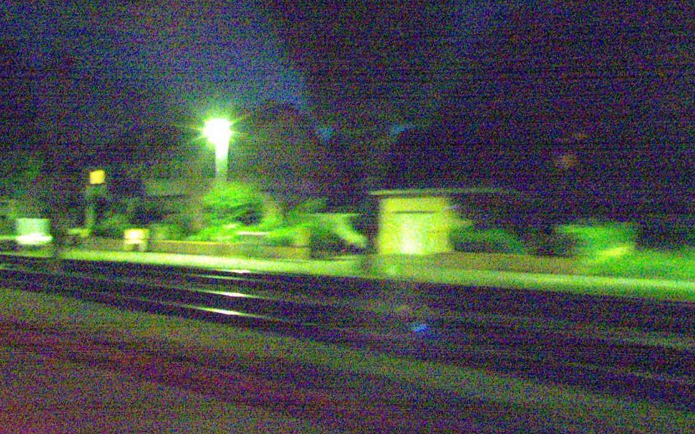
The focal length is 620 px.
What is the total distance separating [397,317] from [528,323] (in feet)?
6.99

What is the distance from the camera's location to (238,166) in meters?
40.4

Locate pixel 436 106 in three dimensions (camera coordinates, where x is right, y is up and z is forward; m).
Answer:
(2.33, 2.82, 16.48)

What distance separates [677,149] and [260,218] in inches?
814

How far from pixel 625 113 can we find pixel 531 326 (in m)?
23.4

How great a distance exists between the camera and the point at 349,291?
1449 centimetres

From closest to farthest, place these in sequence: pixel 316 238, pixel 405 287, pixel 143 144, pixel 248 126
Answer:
pixel 405 287
pixel 316 238
pixel 248 126
pixel 143 144

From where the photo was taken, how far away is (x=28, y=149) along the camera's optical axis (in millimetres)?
30775

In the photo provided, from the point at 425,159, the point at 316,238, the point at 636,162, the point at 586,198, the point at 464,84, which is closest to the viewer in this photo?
the point at 464,84

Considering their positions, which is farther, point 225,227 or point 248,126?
point 248,126

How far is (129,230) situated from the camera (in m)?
42.4

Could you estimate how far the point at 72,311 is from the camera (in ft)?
32.6

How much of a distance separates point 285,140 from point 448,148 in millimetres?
14228

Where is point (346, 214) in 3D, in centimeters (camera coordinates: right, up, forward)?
(-7, 13, 3506)

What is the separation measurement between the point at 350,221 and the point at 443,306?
76.3ft

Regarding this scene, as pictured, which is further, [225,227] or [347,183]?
[347,183]

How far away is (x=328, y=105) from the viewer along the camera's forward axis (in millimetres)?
15830

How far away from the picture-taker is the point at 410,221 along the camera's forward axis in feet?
100

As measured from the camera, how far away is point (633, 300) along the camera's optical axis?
12.4 meters

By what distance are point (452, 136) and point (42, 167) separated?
101 feet

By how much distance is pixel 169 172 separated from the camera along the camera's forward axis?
45.8 meters

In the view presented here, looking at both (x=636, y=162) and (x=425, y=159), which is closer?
(x=636, y=162)

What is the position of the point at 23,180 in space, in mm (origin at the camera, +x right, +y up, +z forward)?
(-16429, 1792, 30351)
